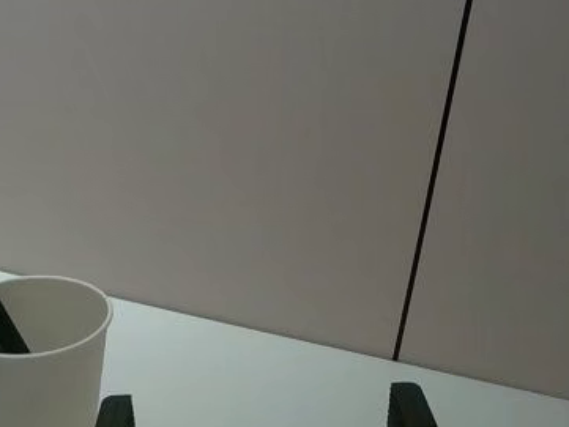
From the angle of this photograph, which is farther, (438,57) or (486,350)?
(486,350)

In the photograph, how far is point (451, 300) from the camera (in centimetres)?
49.7

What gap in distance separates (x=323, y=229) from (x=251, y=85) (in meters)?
0.13

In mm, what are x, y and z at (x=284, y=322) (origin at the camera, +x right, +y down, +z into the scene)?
(-1, 95, 541)

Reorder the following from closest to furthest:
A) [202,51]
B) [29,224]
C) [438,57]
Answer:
[438,57] < [202,51] < [29,224]

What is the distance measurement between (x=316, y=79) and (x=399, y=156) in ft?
0.28

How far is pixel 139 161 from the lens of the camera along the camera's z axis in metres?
0.52

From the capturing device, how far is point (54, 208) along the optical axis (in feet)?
1.84

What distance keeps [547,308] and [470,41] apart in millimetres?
208

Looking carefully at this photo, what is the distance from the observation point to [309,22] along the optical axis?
1.486ft

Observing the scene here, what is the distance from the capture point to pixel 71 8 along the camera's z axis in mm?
492

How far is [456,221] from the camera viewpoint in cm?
47.5

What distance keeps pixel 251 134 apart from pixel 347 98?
81 millimetres

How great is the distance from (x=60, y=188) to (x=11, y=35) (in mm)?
137

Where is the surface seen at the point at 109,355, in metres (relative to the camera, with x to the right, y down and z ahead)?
(-0.141, 0.114, 0.488)

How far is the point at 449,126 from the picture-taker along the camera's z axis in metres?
0.45

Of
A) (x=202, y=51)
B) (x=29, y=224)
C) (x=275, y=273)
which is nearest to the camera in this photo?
(x=202, y=51)

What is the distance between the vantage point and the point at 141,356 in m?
0.49

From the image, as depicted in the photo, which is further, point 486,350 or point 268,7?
point 486,350

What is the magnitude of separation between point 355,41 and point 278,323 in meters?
0.24

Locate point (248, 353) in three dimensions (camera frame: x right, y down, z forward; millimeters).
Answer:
(-30, 116, 511)

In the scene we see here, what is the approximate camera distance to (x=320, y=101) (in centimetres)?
47.0

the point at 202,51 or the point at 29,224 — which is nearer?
the point at 202,51
